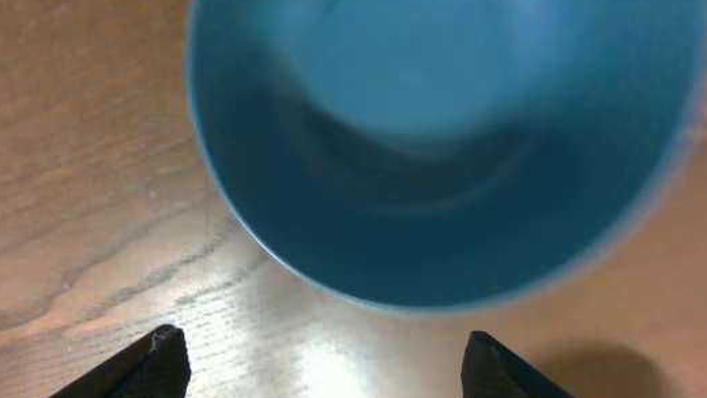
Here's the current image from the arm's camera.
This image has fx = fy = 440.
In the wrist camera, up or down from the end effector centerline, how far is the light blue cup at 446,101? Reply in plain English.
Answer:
Moving 3 centimetres up aligns it.
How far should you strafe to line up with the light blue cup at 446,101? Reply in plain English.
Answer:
6 centimetres to the right.
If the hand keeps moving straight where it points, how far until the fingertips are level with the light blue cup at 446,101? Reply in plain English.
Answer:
Approximately 13 centimetres.
